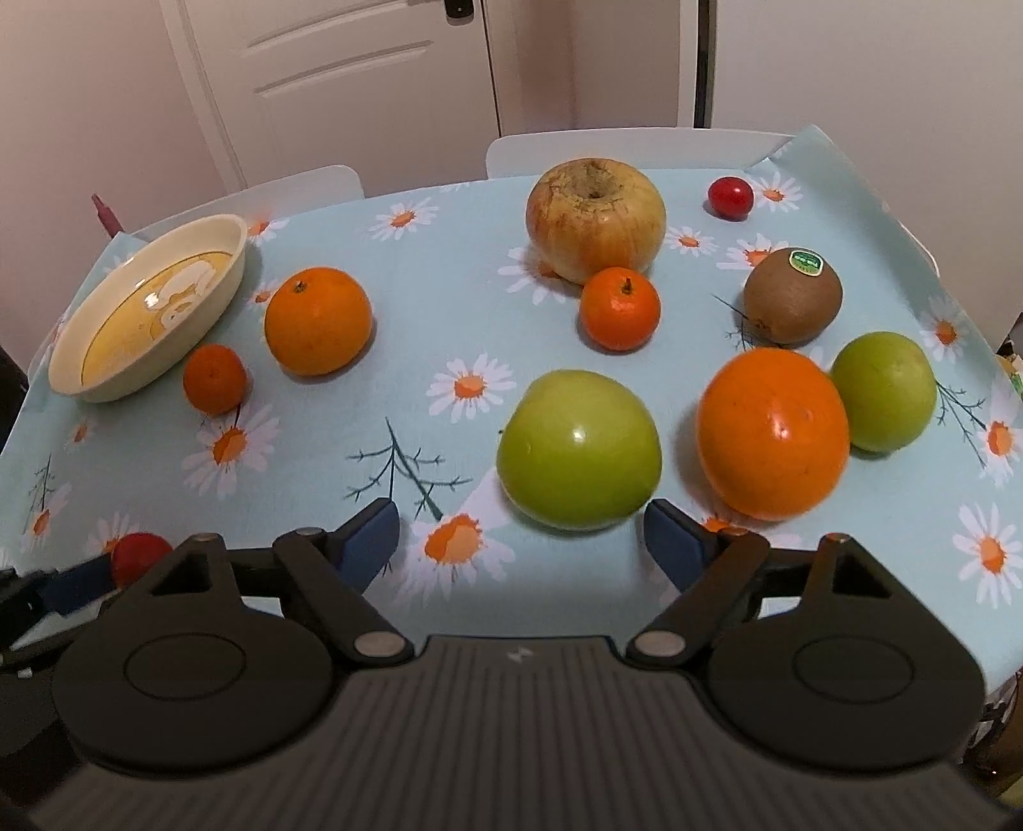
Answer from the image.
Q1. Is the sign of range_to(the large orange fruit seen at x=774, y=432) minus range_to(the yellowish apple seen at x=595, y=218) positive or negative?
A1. Negative.

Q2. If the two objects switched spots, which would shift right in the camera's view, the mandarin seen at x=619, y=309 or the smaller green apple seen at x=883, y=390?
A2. The mandarin.

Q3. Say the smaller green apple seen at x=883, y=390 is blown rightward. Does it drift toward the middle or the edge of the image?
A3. The edge.

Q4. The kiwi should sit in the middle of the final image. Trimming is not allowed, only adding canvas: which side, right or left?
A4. Right.

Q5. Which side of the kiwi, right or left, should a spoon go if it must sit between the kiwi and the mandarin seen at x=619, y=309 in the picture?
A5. Left.

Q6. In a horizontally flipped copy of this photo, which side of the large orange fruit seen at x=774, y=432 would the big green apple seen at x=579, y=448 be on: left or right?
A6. Right.

